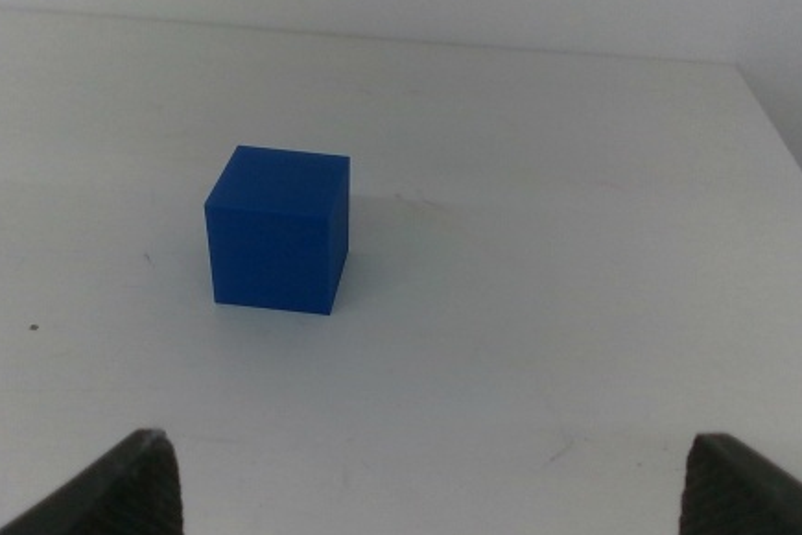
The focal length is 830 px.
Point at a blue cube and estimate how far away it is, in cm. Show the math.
Position in the image: (279, 225)
Edges: (268, 307), (284, 151)
Span in the image = √((284 − 268)² + (307 − 151)²) = 157 px
True span ≈ 7.1 cm
Distance from the camera = focal length × true span ÷ span in the image = 830 × 7.1 ÷ 157 = 37.5 cm
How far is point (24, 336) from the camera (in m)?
0.346
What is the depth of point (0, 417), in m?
0.312
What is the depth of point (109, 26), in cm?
61.1
